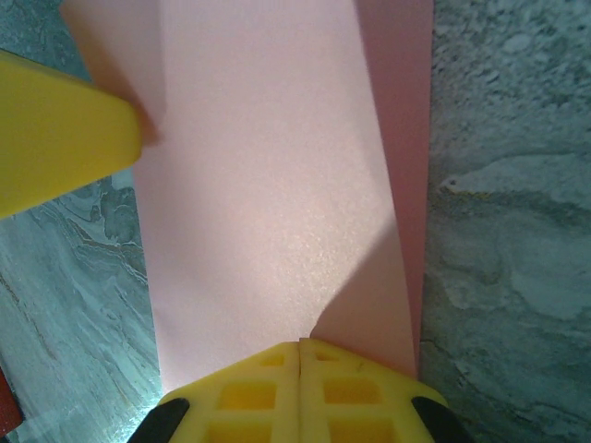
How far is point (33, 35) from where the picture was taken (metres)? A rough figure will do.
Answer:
Roughly 0.15 meters
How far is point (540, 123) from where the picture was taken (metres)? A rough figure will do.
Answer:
Roughly 0.06 meters
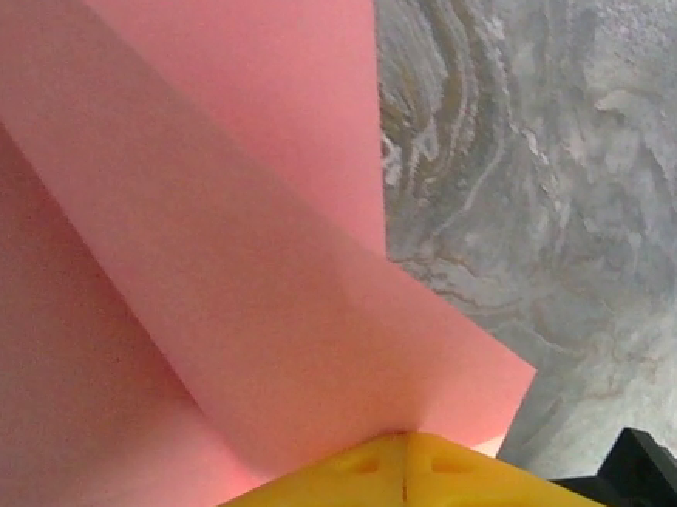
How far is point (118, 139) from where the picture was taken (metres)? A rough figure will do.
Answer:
Roughly 0.07 meters
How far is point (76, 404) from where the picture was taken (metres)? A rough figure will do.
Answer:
Roughly 0.08 meters
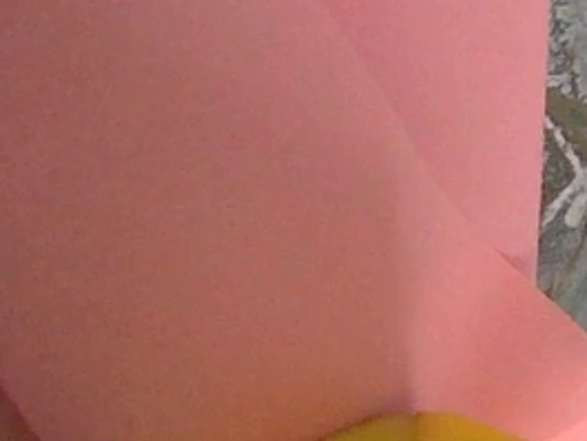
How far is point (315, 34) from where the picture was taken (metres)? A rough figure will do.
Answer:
Roughly 0.07 meters
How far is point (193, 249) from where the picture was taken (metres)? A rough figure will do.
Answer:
Roughly 0.07 meters
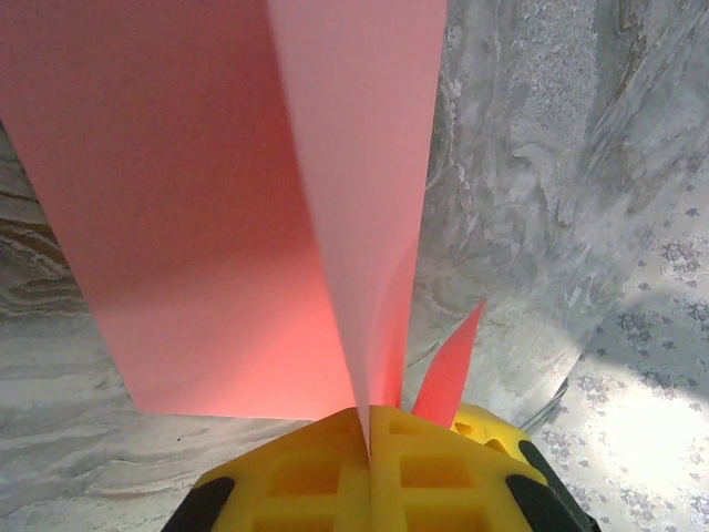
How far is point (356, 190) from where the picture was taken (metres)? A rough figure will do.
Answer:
Roughly 0.11 meters
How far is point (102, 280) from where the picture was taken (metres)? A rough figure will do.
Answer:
Roughly 0.08 meters
